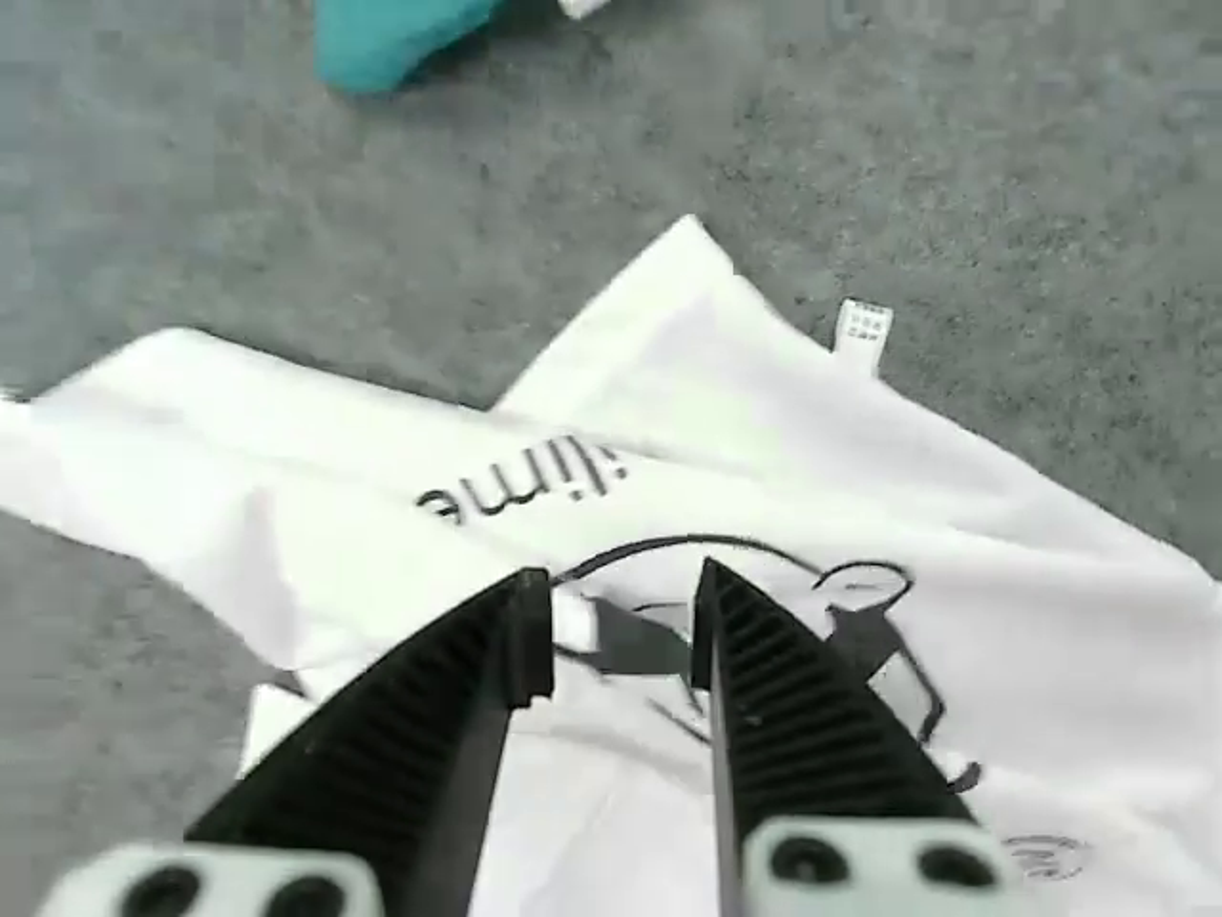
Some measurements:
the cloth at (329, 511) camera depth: 23.2 centimetres.
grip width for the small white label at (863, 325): 1.3 centimetres.
